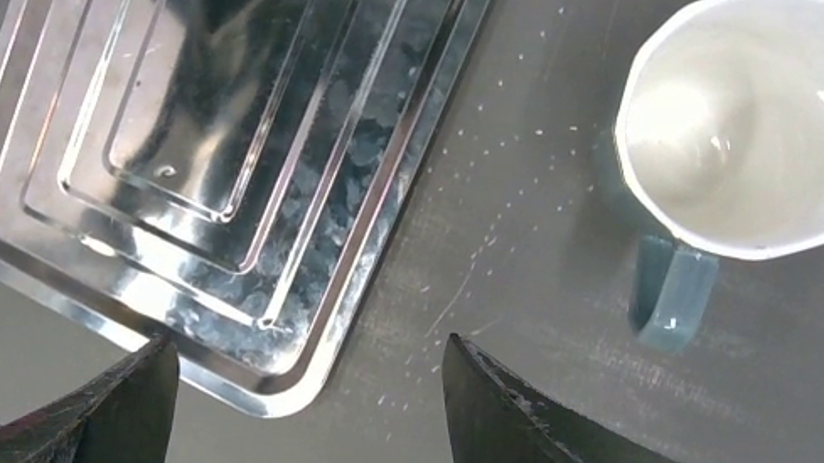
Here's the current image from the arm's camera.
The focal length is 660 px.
Operator: how far forward must the claw go to be level with the metal tray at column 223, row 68
Use a full sentence.
Robot: To be level with the metal tray, the gripper must still advance 234 millimeters.
Operator: how far forward must the claw go to be level with the white faceted ceramic mug
Use a full sentence.
Robot: To be level with the white faceted ceramic mug, the gripper must still advance 153 millimeters.
Operator: How much lateral travel brings the tool tip in line with the white faceted ceramic mug? Use a full sentence.
Robot: The left/right gap between the gripper fingers and the white faceted ceramic mug measures 188 millimeters right.
Operator: Is the robot's tool lined up with the metal tray, allowing 50 millimeters of error? (Y/N)
Robot: N.
